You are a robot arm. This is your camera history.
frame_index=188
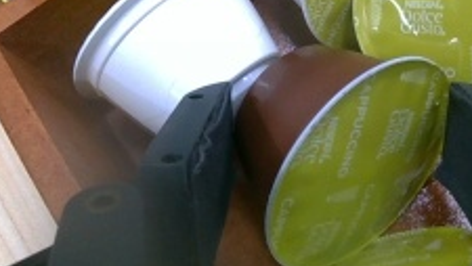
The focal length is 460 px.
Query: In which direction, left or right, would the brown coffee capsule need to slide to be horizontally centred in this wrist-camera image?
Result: left
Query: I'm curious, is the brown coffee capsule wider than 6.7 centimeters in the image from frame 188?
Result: nope
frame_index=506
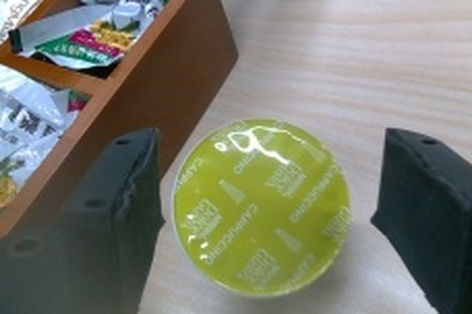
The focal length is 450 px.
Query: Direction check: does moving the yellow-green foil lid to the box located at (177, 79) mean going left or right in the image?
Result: left
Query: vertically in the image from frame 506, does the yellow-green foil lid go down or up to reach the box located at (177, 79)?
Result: up
